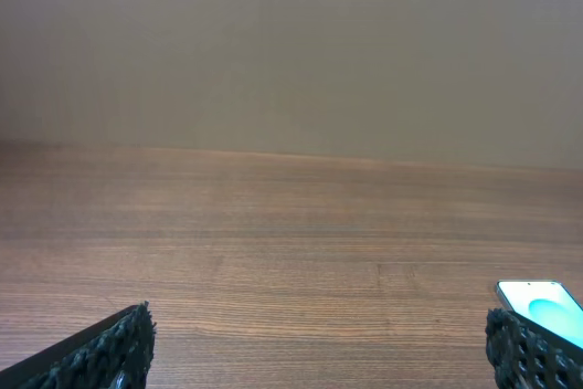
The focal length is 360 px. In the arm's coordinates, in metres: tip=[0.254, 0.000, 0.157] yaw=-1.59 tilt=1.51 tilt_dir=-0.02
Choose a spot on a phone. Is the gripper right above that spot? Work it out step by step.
Phone: at (558, 315)
Spot straight below the gripper: below the picture
Offset right in the picture ~ 0.226 m
Offset up in the picture ~ 0.168 m
Picture right, in the arm's axes = (cos(yaw), sin(yaw)) = (cos(-1.59), sin(-1.59)) = (-0.019, -1.000)
Picture up, in the arm's axes = (-sin(yaw), cos(yaw)) = (1.000, -0.019)
Move = offset right * picture right + offset up * picture up = 0.226 * (-0.019, -1.000) + 0.168 * (1.000, -0.019) = (0.164, -0.229) m
New position = tip + move = (0.254, 0.000) + (0.164, -0.229) = (0.418, -0.229) m
Distance to move = sqrt(0.164**2 + (-0.229)**2) = 0.282 m
Lined up (within 0.02 m)? 0.282 >= 0.02, so no
